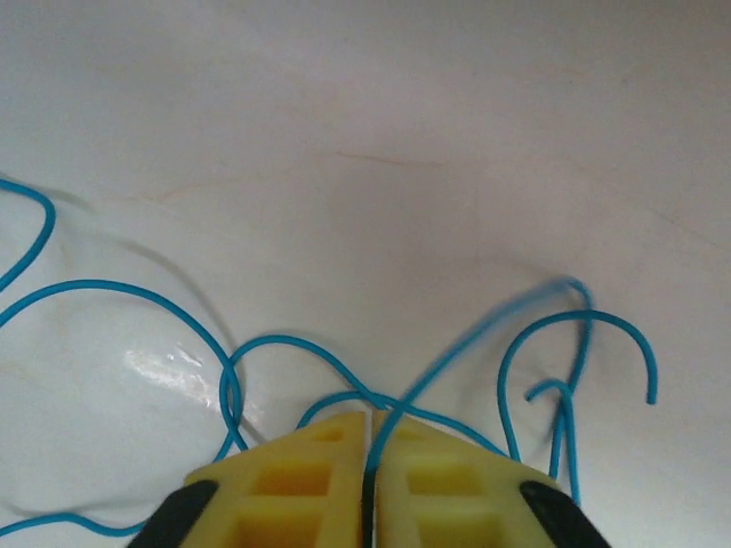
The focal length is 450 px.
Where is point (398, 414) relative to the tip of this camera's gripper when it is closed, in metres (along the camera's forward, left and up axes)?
(-0.005, -0.006, 0.006)

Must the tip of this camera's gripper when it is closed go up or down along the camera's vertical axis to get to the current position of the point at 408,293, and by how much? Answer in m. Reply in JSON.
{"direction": "up", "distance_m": 0.029}

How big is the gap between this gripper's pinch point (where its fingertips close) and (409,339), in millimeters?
23

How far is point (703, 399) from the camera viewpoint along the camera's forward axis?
0.343ft

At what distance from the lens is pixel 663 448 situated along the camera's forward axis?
107 millimetres

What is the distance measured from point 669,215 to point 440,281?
52mm

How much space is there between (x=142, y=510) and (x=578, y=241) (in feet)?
0.407

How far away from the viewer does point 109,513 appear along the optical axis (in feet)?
0.368

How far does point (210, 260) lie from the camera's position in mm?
102

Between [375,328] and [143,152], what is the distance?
65 mm

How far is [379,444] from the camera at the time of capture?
7.6 cm

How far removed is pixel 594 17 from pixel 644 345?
2.85 inches

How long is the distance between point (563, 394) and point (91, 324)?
11.2 cm

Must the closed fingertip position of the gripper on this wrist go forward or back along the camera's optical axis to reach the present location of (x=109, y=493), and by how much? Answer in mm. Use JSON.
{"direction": "forward", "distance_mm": 17}

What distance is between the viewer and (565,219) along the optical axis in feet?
0.323

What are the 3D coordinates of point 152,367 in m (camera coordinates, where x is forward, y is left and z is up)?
(0.106, 0.050, -0.022)

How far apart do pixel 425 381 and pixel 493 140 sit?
56 millimetres

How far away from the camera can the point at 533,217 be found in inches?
3.89

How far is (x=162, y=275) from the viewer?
0.102 m

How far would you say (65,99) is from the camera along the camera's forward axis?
97mm

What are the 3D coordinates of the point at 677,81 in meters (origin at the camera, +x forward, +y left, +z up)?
(0.094, -0.066, 0.041)

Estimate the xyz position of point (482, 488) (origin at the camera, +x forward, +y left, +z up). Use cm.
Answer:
(6.6, -1.8, -3.1)
